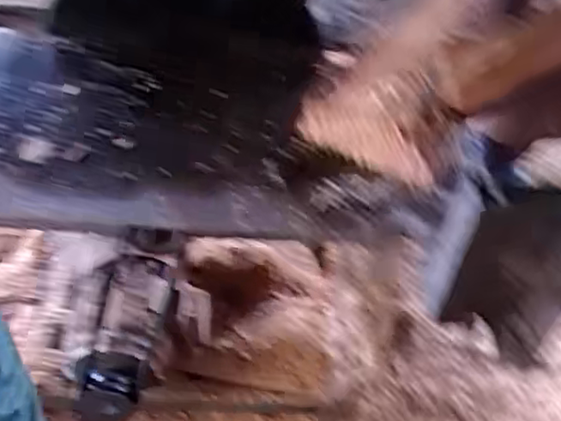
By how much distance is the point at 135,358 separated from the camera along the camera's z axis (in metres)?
1.18

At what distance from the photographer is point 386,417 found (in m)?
1.37

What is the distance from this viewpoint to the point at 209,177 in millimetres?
857

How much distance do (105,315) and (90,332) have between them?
38 mm

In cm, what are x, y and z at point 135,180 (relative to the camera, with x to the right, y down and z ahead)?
(-18.3, -3.8, 84.5)

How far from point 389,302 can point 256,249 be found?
42.1 cm

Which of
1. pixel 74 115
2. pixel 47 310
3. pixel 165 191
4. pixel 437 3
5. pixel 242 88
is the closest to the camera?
pixel 165 191

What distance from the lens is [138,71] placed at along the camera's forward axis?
1.00 metres

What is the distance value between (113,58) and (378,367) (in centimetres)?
64.2

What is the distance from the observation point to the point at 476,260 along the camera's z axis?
25.34 inches

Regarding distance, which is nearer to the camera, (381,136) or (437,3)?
(381,136)

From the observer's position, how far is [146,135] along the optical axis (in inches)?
36.30

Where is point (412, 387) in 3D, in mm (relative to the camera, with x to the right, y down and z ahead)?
(286, 384, 1404)

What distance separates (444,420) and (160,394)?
0.60 meters

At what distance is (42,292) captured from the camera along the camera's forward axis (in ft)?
5.01

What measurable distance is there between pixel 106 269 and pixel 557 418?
1.02m

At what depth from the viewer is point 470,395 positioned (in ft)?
4.64

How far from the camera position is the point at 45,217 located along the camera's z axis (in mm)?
810

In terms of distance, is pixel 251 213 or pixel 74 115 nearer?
pixel 251 213

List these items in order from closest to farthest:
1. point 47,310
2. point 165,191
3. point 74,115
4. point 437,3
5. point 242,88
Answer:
point 165,191
point 74,115
point 242,88
point 437,3
point 47,310

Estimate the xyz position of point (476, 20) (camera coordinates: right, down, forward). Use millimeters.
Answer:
(266, -259, 890)

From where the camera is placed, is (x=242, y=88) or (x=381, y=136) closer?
(x=381, y=136)

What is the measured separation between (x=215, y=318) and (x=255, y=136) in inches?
21.04
